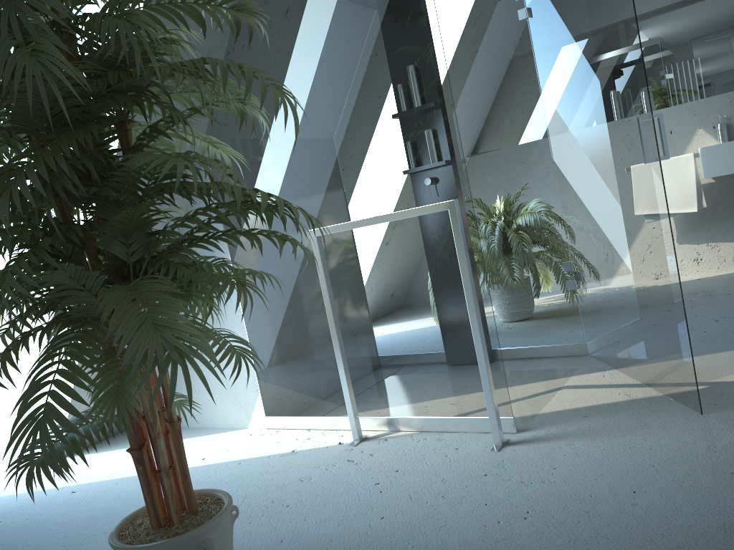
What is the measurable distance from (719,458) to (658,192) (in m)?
0.84

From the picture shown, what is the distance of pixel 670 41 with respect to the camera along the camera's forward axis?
455 cm

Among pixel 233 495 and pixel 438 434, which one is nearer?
pixel 233 495

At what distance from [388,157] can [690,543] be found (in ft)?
5.07

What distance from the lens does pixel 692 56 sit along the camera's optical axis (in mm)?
4495

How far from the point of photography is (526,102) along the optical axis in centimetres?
305

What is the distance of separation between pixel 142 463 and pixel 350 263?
1275 mm

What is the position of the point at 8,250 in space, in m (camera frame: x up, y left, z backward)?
(0.05, 0.65, -1.16)

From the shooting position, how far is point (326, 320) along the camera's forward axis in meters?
2.66

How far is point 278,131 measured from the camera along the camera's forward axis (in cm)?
262

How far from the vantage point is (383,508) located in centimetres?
189

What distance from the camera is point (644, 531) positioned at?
4.92 feet

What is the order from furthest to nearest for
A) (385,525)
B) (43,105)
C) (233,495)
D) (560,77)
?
1. (560,77)
2. (233,495)
3. (385,525)
4. (43,105)

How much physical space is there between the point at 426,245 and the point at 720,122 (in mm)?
3087

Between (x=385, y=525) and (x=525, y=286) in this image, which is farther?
(x=525, y=286)

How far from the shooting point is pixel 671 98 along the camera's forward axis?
461 cm

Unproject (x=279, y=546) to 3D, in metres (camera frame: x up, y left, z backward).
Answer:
(-0.77, 0.25, -1.79)

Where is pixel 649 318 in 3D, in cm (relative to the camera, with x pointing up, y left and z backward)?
(-16, -104, -235)

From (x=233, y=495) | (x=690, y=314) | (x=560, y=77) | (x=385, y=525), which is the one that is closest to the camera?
(x=385, y=525)

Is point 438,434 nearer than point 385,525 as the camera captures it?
No

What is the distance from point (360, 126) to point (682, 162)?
9.65 ft

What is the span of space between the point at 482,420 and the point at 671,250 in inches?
34.6

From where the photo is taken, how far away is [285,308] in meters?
2.77
